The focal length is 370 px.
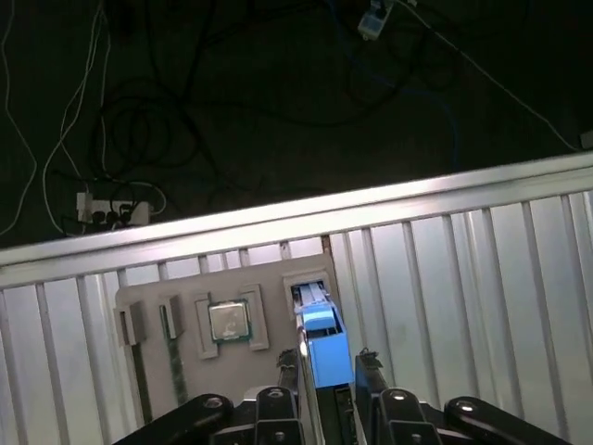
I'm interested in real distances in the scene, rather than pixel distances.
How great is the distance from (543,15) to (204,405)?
1524 millimetres

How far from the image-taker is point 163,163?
1.14 m

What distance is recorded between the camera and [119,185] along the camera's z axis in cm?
115.0

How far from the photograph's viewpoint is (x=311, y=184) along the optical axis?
114.3 centimetres

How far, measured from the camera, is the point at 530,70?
1.16m

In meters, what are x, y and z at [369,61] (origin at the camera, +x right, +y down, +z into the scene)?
(0.229, -0.520, 1.147)

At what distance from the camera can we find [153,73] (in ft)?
3.73

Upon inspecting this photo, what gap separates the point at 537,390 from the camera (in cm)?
35.1

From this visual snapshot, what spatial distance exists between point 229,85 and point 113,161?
1.432 feet

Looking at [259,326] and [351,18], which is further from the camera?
[351,18]

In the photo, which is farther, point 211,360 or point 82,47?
point 82,47

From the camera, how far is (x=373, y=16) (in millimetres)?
1133

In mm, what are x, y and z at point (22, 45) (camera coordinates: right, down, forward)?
(-868, -574, 1150)

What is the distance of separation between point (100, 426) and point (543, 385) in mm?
428

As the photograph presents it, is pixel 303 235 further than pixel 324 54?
No

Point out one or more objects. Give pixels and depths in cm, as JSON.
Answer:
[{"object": "tray", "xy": [270, 279], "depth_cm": 34.0}, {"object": "chip", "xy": [229, 321], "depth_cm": 32.7}, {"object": "disk", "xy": [320, 326], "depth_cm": 18.9}]

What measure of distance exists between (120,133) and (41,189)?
316 millimetres

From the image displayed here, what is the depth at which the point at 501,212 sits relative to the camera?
1.153ft
